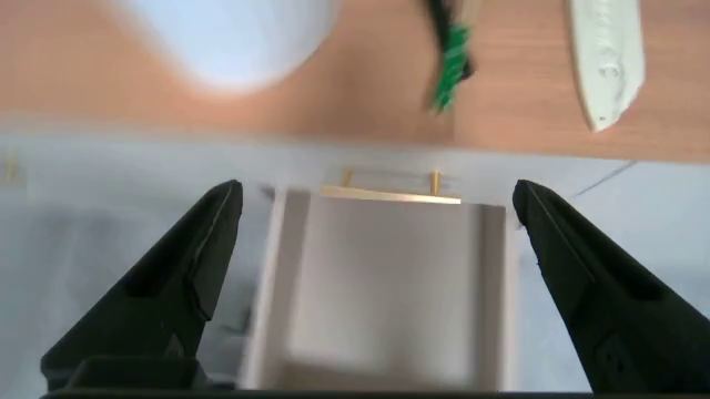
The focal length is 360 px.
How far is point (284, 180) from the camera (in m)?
0.417
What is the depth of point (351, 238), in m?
0.663
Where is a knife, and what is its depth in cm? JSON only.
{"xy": [609, 55], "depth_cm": 23.8}
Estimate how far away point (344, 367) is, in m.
0.615
